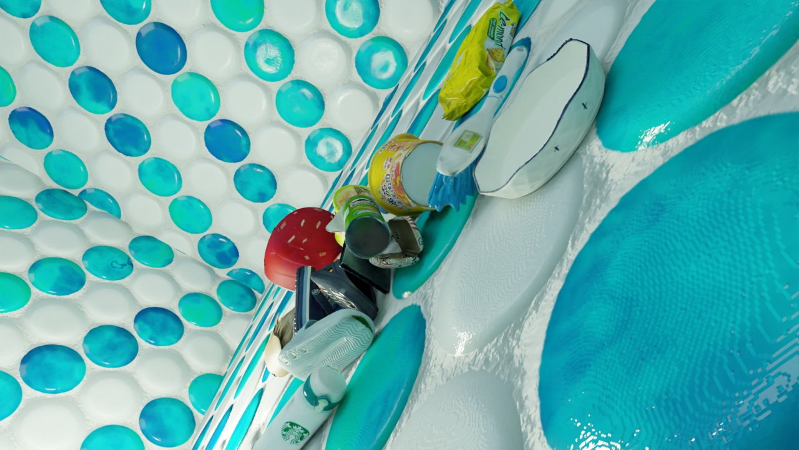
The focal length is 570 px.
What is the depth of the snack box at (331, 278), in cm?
132.1
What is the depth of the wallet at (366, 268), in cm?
100.1
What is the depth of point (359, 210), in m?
1.163
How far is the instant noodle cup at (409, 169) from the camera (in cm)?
93.2
